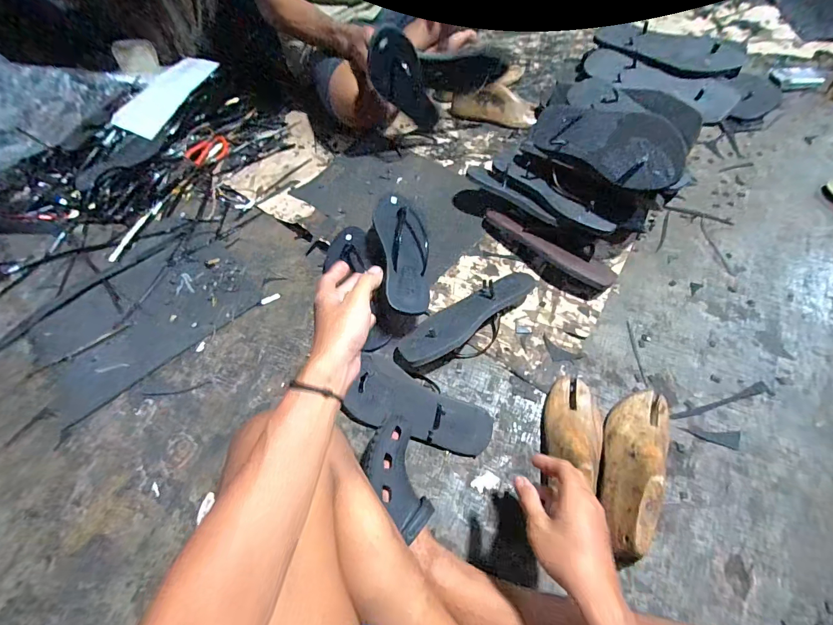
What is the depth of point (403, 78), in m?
0.798
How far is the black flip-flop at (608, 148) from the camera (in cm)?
60.6
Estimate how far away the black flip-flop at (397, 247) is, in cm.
66.5
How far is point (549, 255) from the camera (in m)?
0.691
